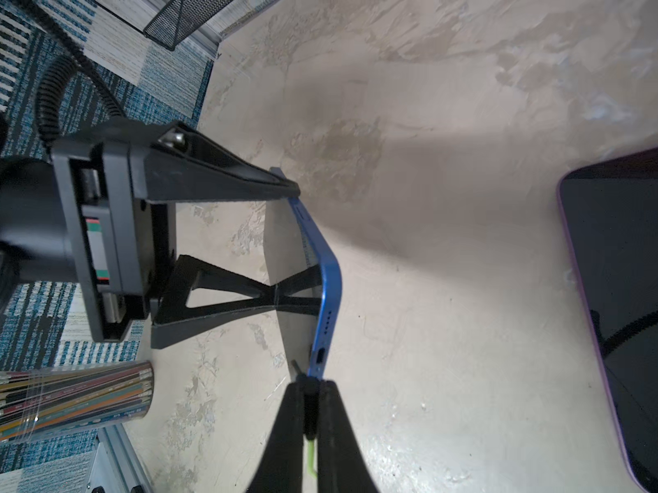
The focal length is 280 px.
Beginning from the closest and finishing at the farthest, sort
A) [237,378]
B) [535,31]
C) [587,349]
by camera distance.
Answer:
[587,349]
[535,31]
[237,378]

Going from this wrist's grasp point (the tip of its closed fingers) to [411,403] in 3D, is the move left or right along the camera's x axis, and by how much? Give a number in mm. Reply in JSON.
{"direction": "right", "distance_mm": 64}

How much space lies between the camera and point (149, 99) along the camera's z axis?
529 millimetres

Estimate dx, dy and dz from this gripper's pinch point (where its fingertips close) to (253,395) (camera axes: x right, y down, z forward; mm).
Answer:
(-76, 100, 200)

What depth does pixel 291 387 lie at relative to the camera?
9.0 cm

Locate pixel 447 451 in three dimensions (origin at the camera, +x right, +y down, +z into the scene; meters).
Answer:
(0.075, 0.122, 0.183)

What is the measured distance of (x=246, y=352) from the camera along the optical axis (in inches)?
12.42

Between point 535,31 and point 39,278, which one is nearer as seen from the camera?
point 39,278

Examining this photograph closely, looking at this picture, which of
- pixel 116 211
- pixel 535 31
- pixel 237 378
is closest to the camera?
pixel 116 211

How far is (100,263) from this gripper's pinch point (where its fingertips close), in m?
0.111

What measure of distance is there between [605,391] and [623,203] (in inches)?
3.48

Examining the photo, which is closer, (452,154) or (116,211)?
(116,211)

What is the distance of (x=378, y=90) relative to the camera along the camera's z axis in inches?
10.80

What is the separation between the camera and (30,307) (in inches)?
17.20

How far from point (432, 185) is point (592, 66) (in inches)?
4.24

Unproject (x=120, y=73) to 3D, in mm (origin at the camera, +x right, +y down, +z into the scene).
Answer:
(-389, -301, 487)

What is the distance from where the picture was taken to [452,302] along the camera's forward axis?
19.9cm

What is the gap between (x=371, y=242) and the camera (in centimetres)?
24.6

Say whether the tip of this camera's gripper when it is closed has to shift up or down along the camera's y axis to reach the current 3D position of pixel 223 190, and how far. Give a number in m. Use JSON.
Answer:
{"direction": "up", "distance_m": 0.076}

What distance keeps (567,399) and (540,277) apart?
0.061m

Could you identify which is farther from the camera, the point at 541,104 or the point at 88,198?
the point at 541,104

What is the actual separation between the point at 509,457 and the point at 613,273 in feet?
0.357

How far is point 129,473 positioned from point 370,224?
53.7 cm

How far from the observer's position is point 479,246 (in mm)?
196

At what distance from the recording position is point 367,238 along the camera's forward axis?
249 millimetres

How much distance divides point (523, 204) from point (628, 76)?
0.268 ft

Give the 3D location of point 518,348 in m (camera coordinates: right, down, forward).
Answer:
(0.112, 0.056, 0.173)
